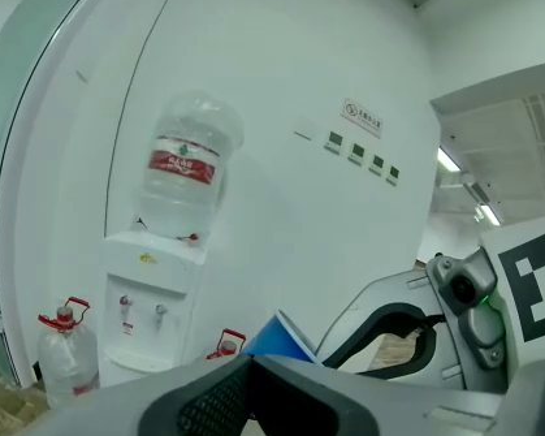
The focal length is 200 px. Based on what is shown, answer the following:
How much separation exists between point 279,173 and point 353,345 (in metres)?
0.777

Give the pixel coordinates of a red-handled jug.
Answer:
(68, 349)

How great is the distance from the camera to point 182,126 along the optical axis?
1.629ft

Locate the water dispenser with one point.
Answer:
(151,310)

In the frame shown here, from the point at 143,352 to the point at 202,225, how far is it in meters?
0.467

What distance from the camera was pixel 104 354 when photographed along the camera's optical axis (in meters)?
0.389

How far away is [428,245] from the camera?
155.3 cm

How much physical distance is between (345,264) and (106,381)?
1138 millimetres

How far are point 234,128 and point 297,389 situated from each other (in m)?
0.628

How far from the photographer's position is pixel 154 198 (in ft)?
1.624

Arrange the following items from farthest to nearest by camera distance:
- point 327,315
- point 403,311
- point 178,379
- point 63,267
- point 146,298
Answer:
point 327,315 > point 63,267 > point 146,298 > point 403,311 > point 178,379

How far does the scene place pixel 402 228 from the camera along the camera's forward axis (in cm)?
105.1

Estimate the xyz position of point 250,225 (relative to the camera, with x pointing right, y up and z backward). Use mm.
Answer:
(-89, -30, -797)

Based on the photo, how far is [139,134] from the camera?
669 mm

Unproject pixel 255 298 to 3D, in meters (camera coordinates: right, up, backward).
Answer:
(-0.069, -0.345, -0.789)

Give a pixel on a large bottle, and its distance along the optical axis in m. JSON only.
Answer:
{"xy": [187, 178], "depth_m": 0.512}

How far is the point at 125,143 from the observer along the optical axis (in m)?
0.652

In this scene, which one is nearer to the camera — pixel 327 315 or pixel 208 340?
pixel 208 340

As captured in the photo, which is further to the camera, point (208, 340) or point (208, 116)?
point (208, 340)

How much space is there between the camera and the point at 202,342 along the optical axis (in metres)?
0.710
